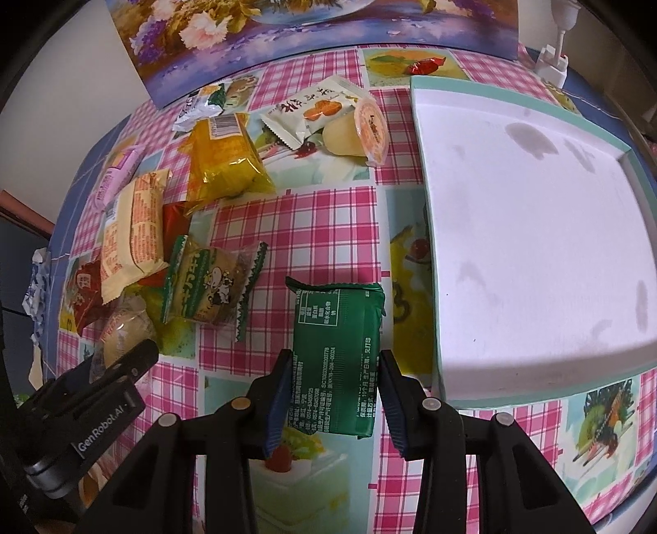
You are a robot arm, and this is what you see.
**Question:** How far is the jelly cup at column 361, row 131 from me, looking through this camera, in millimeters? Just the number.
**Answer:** 131

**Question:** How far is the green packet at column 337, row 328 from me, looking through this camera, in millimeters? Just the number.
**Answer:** 114

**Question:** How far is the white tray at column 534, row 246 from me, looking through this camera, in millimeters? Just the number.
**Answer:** 124

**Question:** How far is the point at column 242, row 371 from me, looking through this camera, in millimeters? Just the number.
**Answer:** 147

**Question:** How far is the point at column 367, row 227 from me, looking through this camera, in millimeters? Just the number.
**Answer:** 152

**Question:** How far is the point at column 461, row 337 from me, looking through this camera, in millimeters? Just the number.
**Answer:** 124

